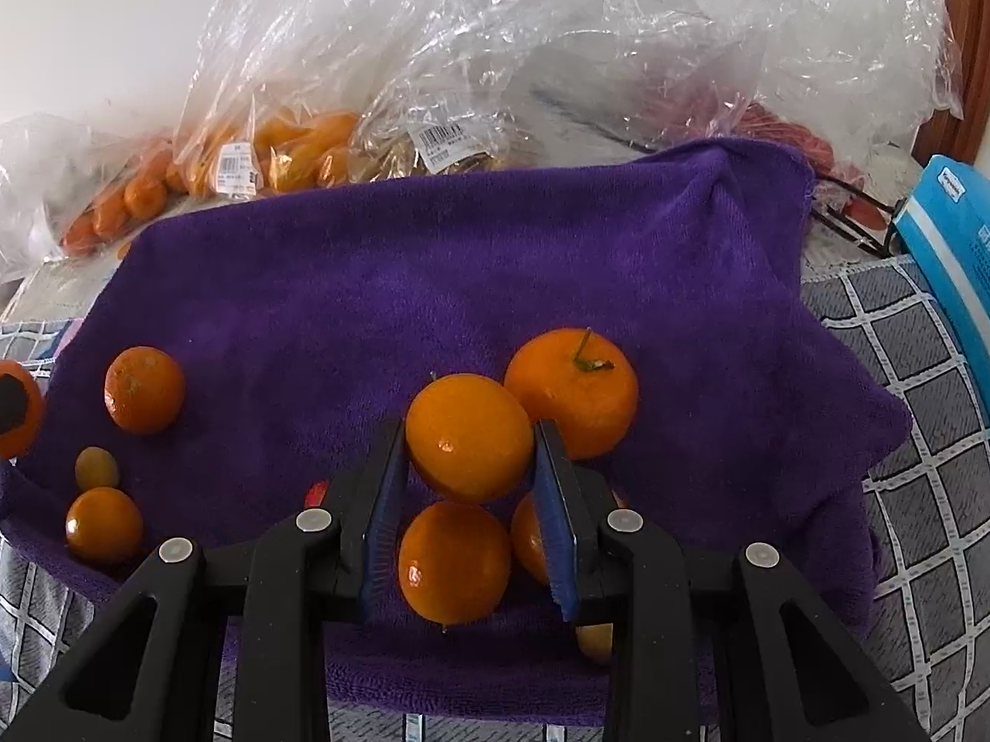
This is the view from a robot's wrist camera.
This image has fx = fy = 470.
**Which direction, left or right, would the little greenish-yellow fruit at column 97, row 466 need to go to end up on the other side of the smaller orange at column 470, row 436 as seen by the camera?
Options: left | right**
right

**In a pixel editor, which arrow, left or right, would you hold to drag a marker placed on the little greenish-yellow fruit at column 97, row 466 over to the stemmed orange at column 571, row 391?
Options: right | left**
right

